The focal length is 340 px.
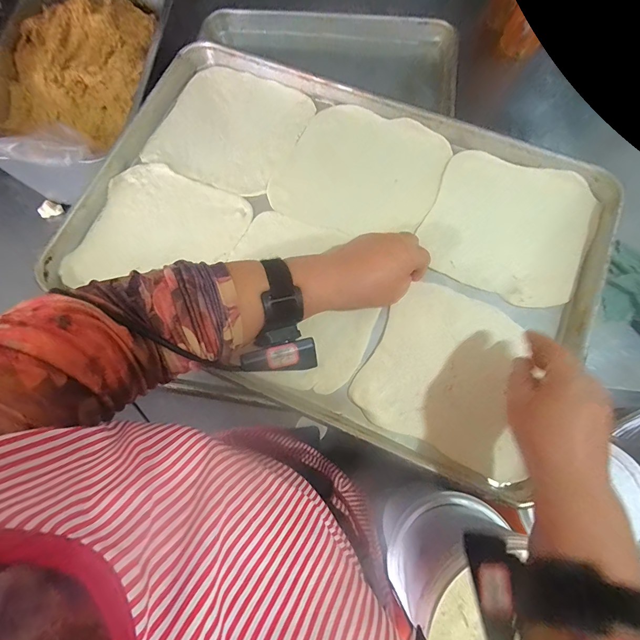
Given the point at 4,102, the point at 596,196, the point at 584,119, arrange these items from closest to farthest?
the point at 596,196 → the point at 4,102 → the point at 584,119

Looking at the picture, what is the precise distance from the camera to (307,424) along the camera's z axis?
1.137 meters

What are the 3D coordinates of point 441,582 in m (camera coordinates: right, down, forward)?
(0.185, 0.400, 0.525)

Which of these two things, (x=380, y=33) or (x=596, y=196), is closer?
(x=596, y=196)

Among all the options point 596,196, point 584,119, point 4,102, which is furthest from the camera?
point 584,119

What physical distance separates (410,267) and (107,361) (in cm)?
27.1

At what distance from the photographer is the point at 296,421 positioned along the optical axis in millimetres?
1125

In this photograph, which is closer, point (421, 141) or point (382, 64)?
point (421, 141)

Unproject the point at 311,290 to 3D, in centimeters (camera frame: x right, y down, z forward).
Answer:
(-0.8, -2.6, 30.6)

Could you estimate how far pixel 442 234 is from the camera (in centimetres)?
42.4

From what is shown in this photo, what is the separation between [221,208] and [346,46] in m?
0.388

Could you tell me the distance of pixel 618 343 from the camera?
495mm

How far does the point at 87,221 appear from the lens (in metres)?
0.442

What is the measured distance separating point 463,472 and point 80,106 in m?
0.752

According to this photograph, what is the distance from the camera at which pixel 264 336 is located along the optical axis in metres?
0.318

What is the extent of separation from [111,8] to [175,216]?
1.350 feet

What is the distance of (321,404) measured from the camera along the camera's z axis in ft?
1.226

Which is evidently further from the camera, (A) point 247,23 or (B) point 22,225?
(B) point 22,225

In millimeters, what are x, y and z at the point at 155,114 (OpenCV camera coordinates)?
(-228, -285, 478)

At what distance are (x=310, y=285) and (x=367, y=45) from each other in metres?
0.511

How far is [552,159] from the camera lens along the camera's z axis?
42.2cm

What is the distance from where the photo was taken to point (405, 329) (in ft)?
1.280

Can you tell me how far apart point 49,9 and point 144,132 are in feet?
1.024
